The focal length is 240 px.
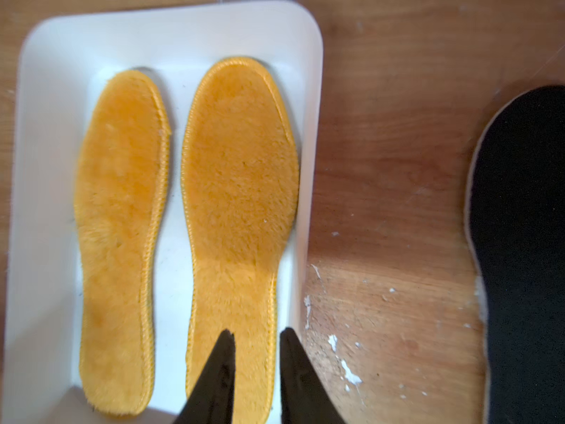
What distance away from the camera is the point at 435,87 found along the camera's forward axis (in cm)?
15.5

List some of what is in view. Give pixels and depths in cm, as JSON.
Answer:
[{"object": "yellow insole", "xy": [241, 183], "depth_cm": 15.3}]

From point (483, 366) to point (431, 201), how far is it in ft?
0.313

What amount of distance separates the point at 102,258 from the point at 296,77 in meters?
0.181

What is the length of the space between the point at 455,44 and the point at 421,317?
156 millimetres

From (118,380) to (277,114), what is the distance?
209 mm

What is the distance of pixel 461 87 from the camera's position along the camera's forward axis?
15.4cm

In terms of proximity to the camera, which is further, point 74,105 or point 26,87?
point 74,105

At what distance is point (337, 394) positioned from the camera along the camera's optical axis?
6.41 inches

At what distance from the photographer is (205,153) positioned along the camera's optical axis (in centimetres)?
15.4

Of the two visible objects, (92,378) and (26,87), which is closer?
(26,87)

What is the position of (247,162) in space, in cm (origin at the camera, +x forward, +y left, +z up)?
(15.2, 2.4, 3.0)

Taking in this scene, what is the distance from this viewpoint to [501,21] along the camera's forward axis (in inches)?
5.96

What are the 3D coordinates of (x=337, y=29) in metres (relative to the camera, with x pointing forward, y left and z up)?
(0.157, -0.034, 0.111)

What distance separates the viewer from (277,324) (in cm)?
16.0

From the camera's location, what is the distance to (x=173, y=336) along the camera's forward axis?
169 mm

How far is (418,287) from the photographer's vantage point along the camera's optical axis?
15.8cm
